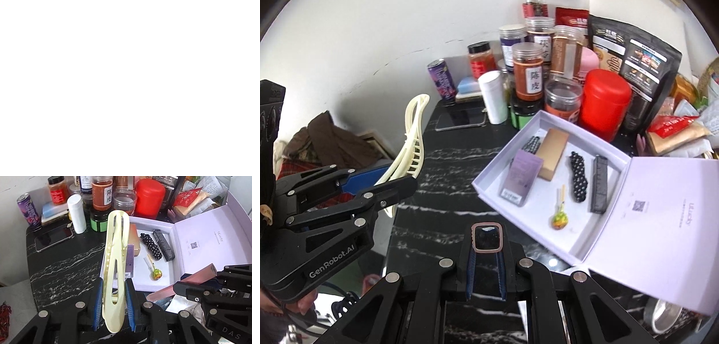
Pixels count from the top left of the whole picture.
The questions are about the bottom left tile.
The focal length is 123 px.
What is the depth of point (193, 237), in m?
0.30
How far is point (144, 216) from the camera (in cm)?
41.7
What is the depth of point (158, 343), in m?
0.04
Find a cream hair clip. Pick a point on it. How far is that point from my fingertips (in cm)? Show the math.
Where the fingertips would meet: at (112, 281), depth ≈ 13.1 cm
Cream hair clip: at (115, 258), depth ≈ 11.4 cm
Ahead = object depth − fingertip depth = 11.4 − 13.1 = -1.7 cm
Right of the fingertips ≈ 0.3 cm
Down from the fingertips ≈ -2.6 cm
Straight-line distance = √(ahead² + right² + down²) = √((-1.7)² + 0.3² + (-2.6)²) = 3.1 cm
